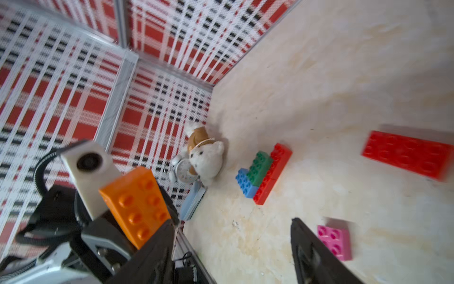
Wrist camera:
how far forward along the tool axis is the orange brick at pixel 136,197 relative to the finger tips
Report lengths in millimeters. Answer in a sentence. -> The fingertips would come level with the orange brick at pixel 136,197 after a forward move of 25mm.
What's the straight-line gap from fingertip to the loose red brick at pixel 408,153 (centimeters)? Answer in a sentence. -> The loose red brick at pixel 408,153 is located 20.0cm from the end effector's fingertips.
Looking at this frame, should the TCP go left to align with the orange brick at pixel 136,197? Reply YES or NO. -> YES.
